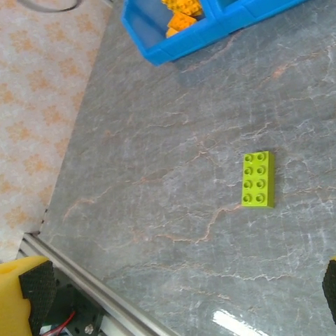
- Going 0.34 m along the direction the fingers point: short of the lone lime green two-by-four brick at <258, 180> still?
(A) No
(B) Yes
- A
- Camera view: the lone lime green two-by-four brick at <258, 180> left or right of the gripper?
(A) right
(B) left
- A
